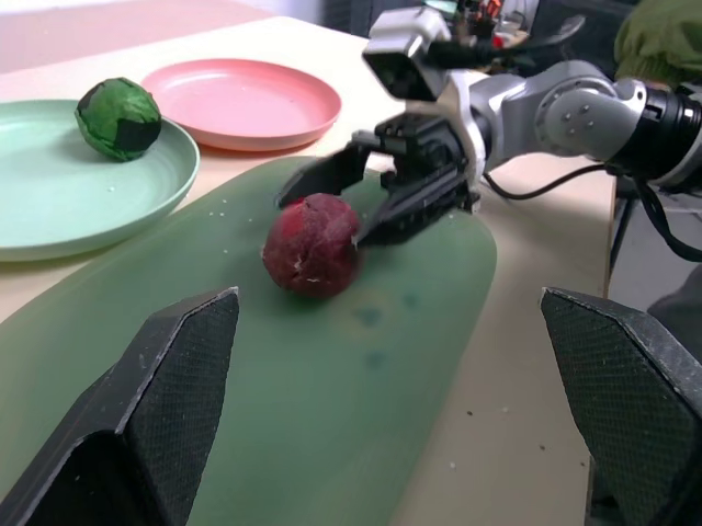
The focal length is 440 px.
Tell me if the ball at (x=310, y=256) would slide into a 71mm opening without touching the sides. yes
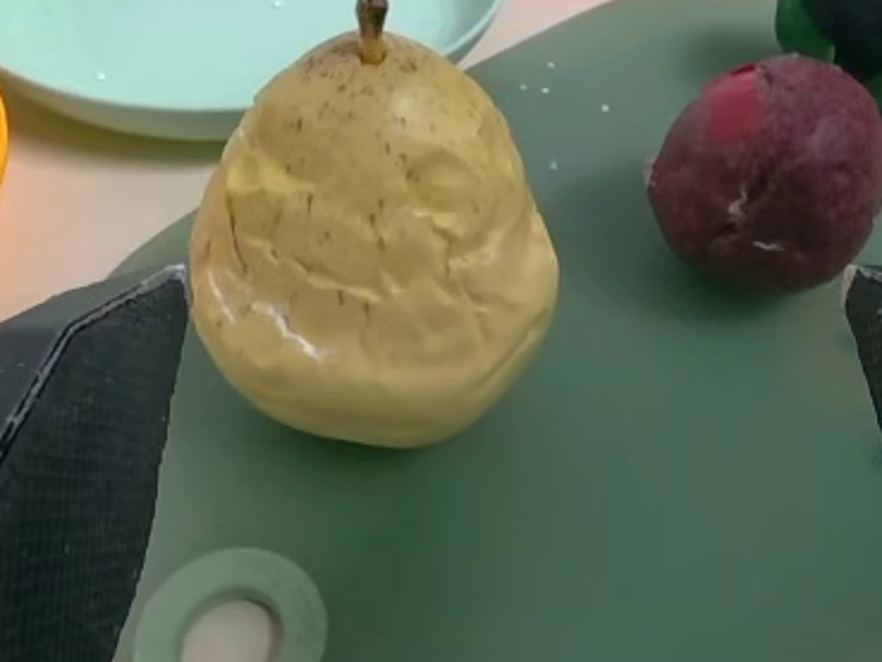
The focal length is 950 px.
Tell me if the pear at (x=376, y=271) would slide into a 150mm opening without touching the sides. yes
